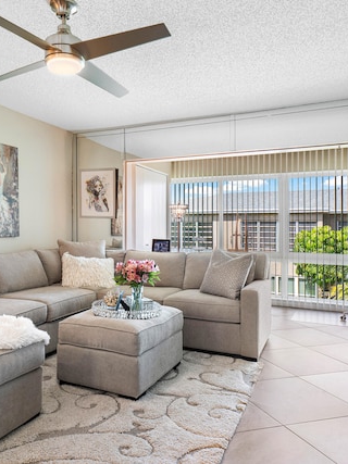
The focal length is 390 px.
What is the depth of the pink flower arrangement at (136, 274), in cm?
296.7
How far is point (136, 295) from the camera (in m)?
2.996
